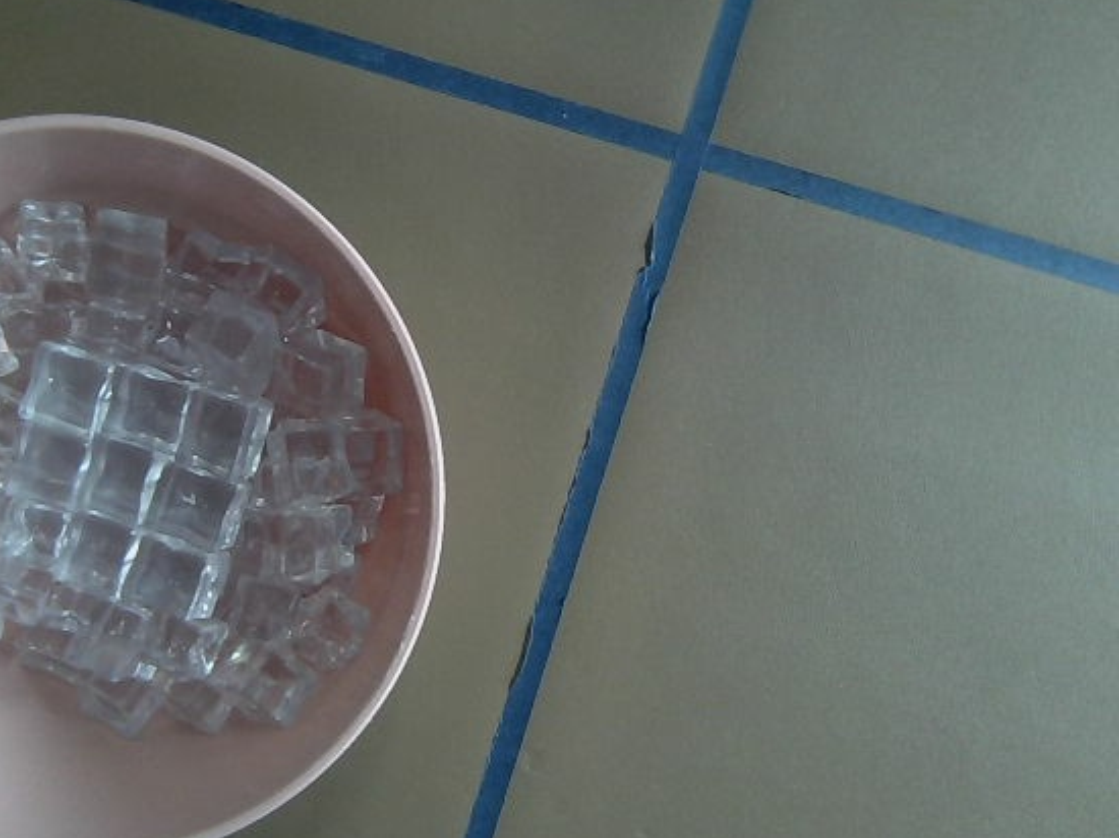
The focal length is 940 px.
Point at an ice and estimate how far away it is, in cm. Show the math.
Pixel: (49, 226)
Endpoints: (52, 202), (52, 279)
Size in pixels = 279 - 202 = 77 px
Real size ~ 2.3 cm
Depth = focal length * real size / size in pixels = 940 * 2.3 / 77 = 28.1 cm
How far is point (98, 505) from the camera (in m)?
0.293
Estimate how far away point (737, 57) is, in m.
0.337
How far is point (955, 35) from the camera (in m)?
0.335
